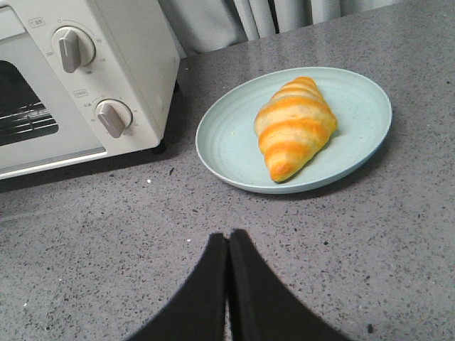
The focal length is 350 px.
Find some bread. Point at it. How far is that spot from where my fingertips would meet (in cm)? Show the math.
Where the fingertips would meet: at (232, 257), depth ≈ 11.7 cm
Bread: at (295, 128), depth ≈ 33.1 cm
Ahead = object depth - fingertip depth = 33.1 - 11.7 = 21.4 cm
Right of the fingertips ≈ 6.1 cm
Down from the fingertips ≈ -6.5 cm
Total distance = sqrt(ahead^2 + right^2 + down^2) = sqrt(21.4^2 + 6.1^2 + (-6.5)^2) = 23.2 cm
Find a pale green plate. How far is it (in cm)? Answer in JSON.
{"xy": [227, 142], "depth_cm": 40.3}
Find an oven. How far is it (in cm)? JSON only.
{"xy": [129, 42], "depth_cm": 36.0}
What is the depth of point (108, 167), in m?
0.434
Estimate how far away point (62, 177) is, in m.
0.442
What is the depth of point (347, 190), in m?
0.310
